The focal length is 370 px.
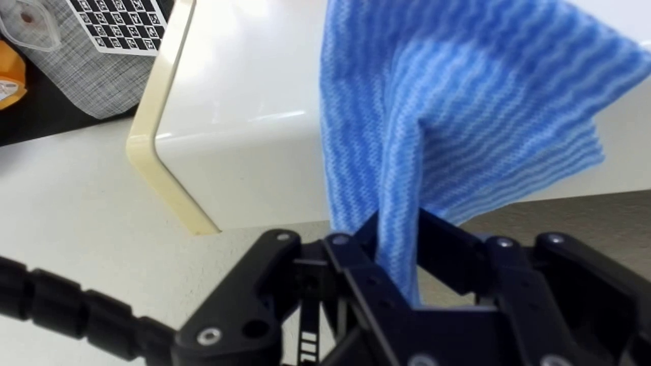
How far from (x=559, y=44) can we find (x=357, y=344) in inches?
4.91

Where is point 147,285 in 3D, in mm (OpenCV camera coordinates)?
(-212, 119, 437)

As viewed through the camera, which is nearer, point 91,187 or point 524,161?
point 524,161

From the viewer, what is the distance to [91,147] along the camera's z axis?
0.727 meters

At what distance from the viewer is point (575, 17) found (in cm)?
12.8

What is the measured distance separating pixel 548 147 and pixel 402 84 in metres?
0.065

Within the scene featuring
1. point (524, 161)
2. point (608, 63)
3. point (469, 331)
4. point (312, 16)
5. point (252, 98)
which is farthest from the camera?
point (312, 16)

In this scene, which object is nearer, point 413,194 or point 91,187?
point 413,194

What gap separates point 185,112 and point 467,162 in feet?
0.475

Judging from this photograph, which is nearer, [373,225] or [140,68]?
[373,225]

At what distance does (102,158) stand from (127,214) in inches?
7.89

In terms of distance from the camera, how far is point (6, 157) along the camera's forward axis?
0.814 m

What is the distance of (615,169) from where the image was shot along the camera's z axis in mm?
182

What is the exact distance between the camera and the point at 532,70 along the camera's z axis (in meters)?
0.141

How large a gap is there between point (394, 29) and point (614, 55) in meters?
0.076

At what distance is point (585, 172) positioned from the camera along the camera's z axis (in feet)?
0.600

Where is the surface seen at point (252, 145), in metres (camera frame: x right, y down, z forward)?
(-0.038, -0.020, 0.188)

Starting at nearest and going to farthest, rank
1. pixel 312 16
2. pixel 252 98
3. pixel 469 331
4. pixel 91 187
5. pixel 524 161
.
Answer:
1. pixel 469 331
2. pixel 524 161
3. pixel 252 98
4. pixel 312 16
5. pixel 91 187

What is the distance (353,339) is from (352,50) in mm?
105

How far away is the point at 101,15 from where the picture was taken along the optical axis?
0.584 meters

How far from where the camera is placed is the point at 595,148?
152 millimetres

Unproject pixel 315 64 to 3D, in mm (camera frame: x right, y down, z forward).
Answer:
(-6, -62, 193)

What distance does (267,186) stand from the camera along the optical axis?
209 mm
